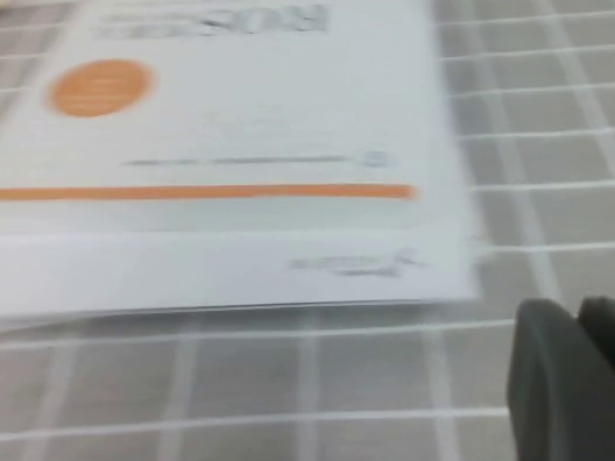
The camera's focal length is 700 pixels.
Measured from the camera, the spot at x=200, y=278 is 27.1 cm away.
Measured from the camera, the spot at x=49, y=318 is 27.4 cm away.
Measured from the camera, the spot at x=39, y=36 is 44.6 cm away.
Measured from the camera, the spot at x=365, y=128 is 30.1 cm away.
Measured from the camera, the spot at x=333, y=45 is 34.6 cm away.
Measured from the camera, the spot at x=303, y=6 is 37.5 cm away.
